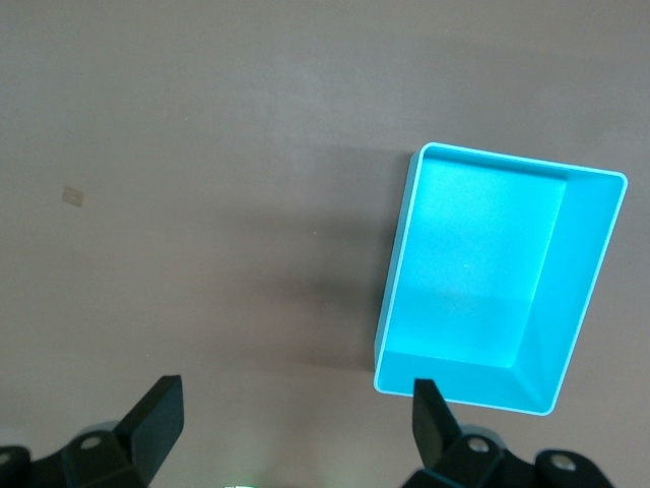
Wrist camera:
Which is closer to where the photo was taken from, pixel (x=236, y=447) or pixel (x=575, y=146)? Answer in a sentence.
Between pixel (x=575, y=146) and pixel (x=236, y=447), the nearer to the camera turns out to be pixel (x=575, y=146).
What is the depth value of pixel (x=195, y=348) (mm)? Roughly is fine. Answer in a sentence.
The camera is separated from pixel (x=195, y=348) by 612 millimetres.
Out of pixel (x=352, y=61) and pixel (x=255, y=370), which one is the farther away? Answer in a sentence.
Of pixel (x=352, y=61) and pixel (x=255, y=370), the one sitting further away is pixel (x=255, y=370).
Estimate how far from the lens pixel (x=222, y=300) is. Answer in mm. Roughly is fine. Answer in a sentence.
From the viewpoint of this photo, pixel (x=222, y=300) is 592 millimetres away.
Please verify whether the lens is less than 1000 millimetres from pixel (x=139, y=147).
yes
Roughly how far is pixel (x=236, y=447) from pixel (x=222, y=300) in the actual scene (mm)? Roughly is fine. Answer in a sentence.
Measured point to point, pixel (x=236, y=447) and pixel (x=222, y=300) are 264 millimetres apart.
